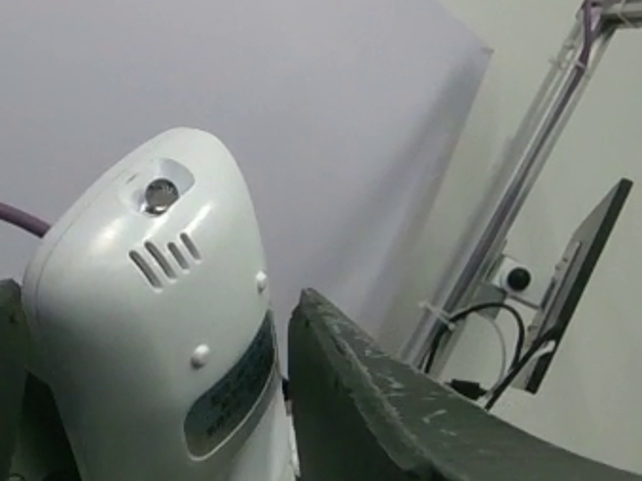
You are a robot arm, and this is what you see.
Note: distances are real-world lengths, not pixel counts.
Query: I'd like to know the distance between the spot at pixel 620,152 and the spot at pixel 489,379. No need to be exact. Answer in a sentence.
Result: The real-world distance between the spot at pixel 620,152 and the spot at pixel 489,379 is approximately 20 inches.
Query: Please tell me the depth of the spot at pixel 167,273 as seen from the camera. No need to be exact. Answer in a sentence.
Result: By my estimate, the spot at pixel 167,273 is 5 inches from the camera.
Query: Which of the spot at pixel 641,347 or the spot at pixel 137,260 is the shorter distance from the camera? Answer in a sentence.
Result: Of the spot at pixel 641,347 and the spot at pixel 137,260, nearest the camera position is the spot at pixel 137,260.
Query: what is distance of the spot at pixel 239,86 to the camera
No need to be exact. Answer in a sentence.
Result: The estimated depth of the spot at pixel 239,86 from the camera is 31 inches.
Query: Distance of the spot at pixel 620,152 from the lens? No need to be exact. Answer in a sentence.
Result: The distance from the camera to the spot at pixel 620,152 is 48 inches.
